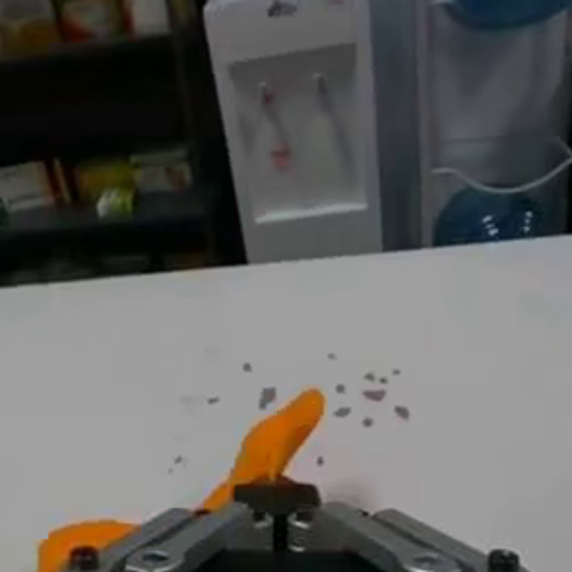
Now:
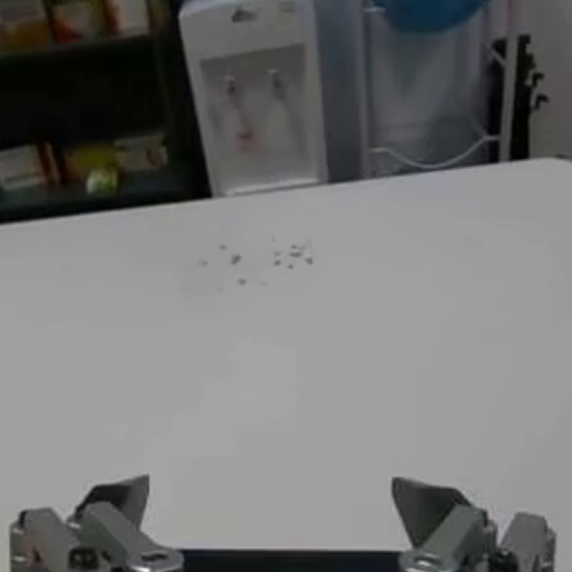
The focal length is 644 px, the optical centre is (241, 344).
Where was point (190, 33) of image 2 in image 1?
[217, 32]
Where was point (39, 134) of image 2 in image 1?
[47, 148]
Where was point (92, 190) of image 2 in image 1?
[103, 213]
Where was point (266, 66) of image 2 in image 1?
[309, 70]
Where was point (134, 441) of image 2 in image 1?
out of view
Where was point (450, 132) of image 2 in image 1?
[528, 149]
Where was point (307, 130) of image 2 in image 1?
[356, 147]
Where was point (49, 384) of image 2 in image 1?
out of view
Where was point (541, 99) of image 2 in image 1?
out of view
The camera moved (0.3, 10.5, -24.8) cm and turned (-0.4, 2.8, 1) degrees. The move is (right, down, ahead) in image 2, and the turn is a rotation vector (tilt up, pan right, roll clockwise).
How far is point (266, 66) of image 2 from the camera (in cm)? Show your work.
Same point in image 1: (309, 70)
Lens distortion: small
Without the rotation = (309, 70) rotated by (0.4, -2.8, -1) degrees = (273, 65)
Shift in x = 273 − 266 = 7 px, too small to triangulate
Estimated depth ≈ 142.7 cm
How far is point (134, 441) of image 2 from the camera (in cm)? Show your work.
Same point in image 1: out of view, so can't triangulate
Estimated depth ≈ 41.3 cm
